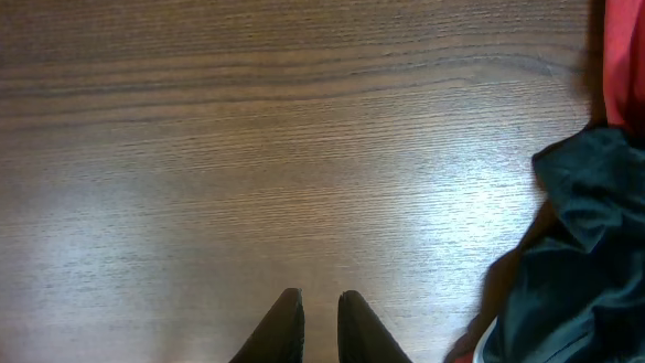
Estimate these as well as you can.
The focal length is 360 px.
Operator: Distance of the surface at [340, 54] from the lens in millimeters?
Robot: 205mm
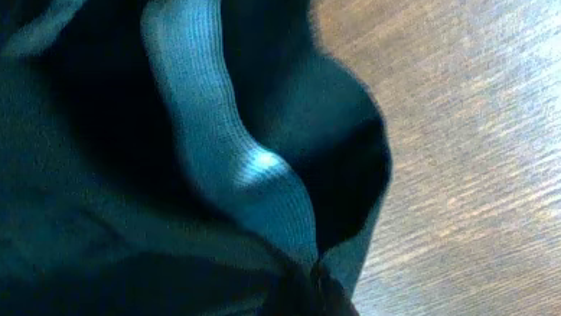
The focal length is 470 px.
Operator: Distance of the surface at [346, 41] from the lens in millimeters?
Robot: 141mm
